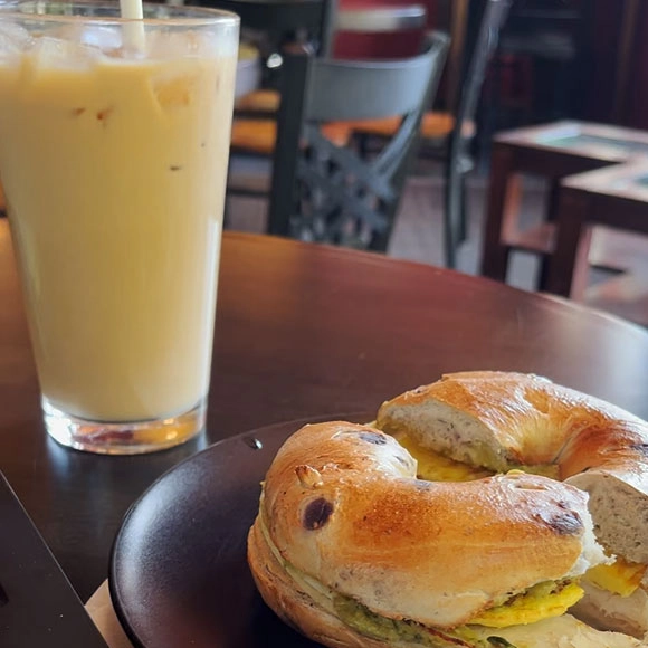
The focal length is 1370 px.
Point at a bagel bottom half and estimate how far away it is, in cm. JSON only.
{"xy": [412, 535], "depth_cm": 33.6}
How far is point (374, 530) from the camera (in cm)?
33.9
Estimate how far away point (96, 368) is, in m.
0.458
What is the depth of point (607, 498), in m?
0.354
